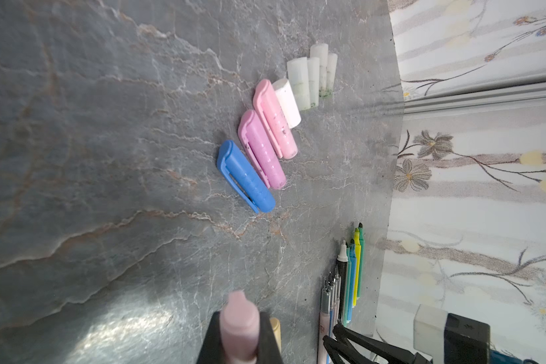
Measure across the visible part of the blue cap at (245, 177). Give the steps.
True size ≈ 1.7 cm
Edges: (232, 187), (255, 170)
Size in the image = √((255 - 232)² + (187 - 170)²) = 29 px
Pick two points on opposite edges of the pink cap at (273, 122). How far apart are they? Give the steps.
True size ≈ 5.6 cm
Edges: (258, 84), (288, 158)
Size in the image = √((288 - 258)² + (158 - 84)²) = 80 px
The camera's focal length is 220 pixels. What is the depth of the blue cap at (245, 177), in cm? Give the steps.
Distance = focal length · true size / size in the image = 220 · 1.7 / 29 = 12.9 cm
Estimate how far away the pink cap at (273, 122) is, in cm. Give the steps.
Distance = focal length · true size / size in the image = 220 · 5.6 / 80 = 15.4 cm
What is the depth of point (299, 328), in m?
0.241
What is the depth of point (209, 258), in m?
0.134
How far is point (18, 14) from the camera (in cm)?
6.7
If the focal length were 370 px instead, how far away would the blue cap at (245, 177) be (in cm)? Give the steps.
Distance = focal length · true size / size in the image = 370 · 1.7 / 29 = 21.7 cm
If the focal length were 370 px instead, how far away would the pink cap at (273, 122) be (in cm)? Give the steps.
Distance = focal length · true size / size in the image = 370 · 5.6 / 80 = 25.9 cm
